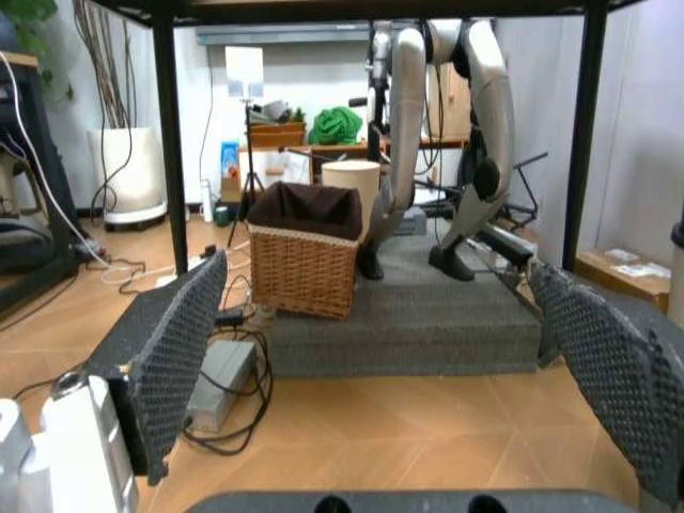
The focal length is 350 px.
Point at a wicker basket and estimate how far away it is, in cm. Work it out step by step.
Position in the image: (302, 271)
Opposite edges: (251, 265), (353, 279)
Size in the image = √((353 - 251)² + (279 - 265)²) = 103 px
Actual size ≈ 29.1 cm
Distance = focal length × actual size / size in the image = 350 × 29.1 / 103 = 98.9 cm
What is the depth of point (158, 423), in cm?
8.0
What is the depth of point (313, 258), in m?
0.97
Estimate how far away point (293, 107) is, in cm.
253.9
